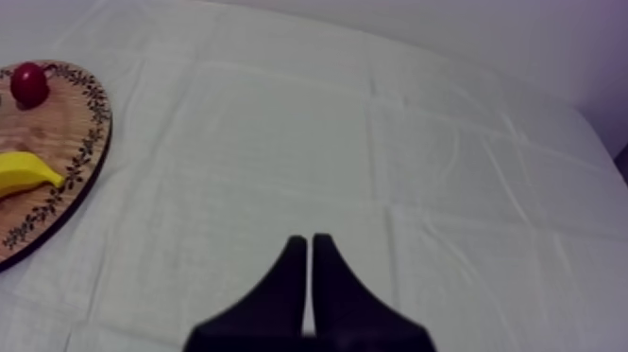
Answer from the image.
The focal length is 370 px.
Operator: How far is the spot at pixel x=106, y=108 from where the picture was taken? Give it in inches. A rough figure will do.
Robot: About 14 in
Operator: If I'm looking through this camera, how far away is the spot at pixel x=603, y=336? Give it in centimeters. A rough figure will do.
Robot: About 29 cm
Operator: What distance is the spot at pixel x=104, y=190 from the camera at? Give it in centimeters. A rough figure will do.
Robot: About 30 cm
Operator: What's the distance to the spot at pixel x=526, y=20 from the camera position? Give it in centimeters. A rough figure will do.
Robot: About 55 cm
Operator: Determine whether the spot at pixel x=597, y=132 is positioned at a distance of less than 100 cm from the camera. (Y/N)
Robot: Y
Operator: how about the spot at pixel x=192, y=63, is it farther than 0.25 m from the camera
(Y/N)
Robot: Y
